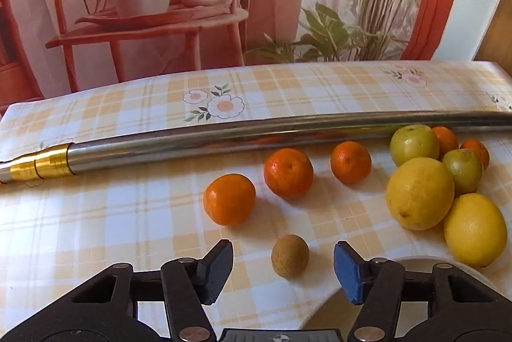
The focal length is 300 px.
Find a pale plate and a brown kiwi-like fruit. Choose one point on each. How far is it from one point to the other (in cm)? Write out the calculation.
Pale plate: at (337, 313), depth ~ 16.6 cm
Brown kiwi-like fruit: at (290, 252), depth ~ 18.9 cm
Gap across the image ~ 4.4 cm
Depth gap = 18.9 - 16.6 = 2.3 cm
Total distance = sqrt(gap across the image**2 + depth gap**2) = sqrt(4.4**2 + 2.3**2) = 5.0 cm
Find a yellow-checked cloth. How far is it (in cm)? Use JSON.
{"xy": [43, 238], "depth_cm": 18.8}
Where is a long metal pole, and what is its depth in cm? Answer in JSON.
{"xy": [239, 135], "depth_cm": 24.4}
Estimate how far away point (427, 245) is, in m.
0.221
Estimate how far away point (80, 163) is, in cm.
21.6
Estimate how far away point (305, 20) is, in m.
0.590
